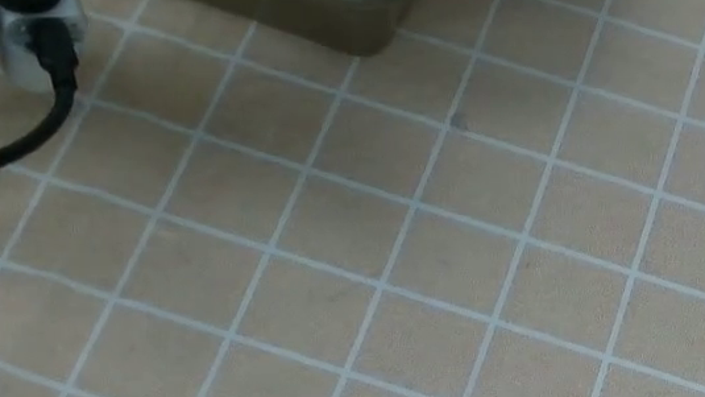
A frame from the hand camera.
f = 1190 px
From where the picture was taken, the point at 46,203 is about 51 centimetres away.
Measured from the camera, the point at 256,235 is 50 centimetres away.
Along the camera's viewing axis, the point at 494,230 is 49 centimetres out.
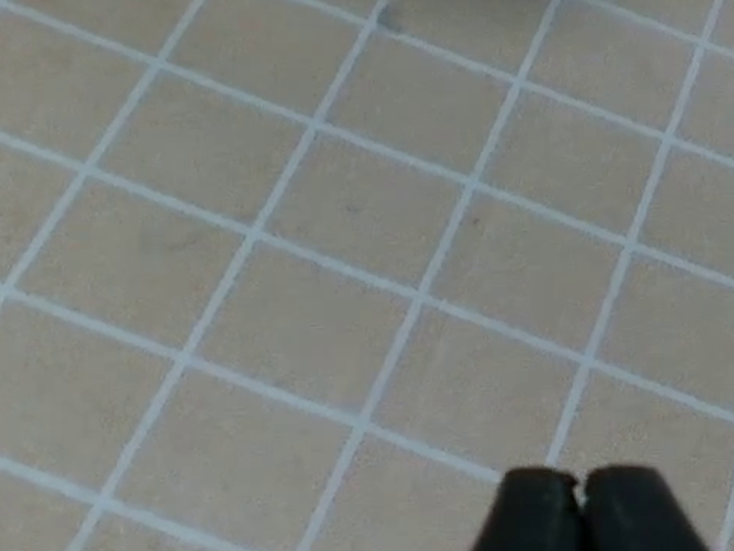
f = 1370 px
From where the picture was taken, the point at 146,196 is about 38 centimetres away.
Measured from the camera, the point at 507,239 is 38 centimetres away.
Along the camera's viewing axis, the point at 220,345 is 36 centimetres out.
